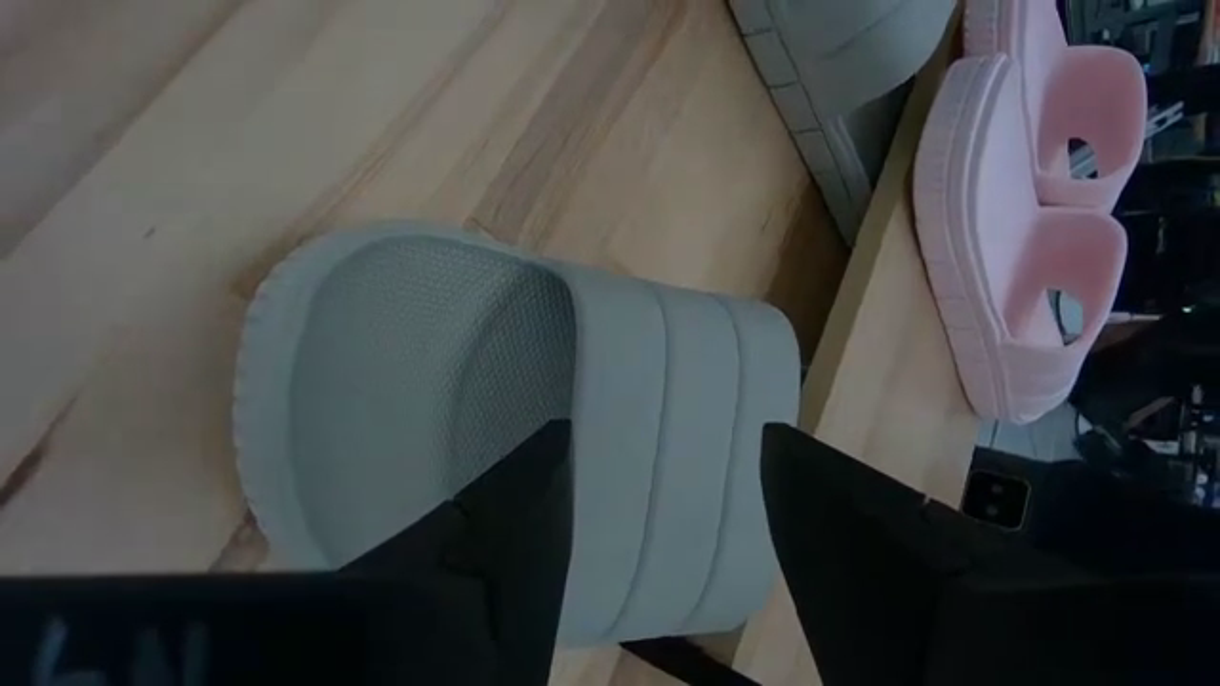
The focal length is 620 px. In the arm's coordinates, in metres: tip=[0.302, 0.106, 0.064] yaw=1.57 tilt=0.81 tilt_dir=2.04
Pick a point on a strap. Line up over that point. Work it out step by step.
Strap: at (658, 448)
Going straight down, the gripper lands at: (496, 425)
Offset right in the picture ≈ 0.026 m
Offset up in the picture ≈ -0.005 m
Picture right, in the arm's axes = (cos(yaw), sin(yaw)) = (cos(1.57), sin(1.57)) = (0.001, 1.000)
Picture up, in the arm's axes = (-sin(yaw), cos(yaw)) = (-1.000, 0.001)
Move = offset right × picture right + offset up × picture up = 0.026 × (0.001, 1.000) + (-0.005) × (-1.000, 0.001) = (0.005, 0.026) m
New position = tip + move = (0.302, 0.106) + (0.005, 0.026) = (0.307, 0.132) m
Length of the move = √(0.005² + 0.026²) = 0.026 m
Lined up already (within 0.02 m)? 0.026 ≥ 0.02, so no
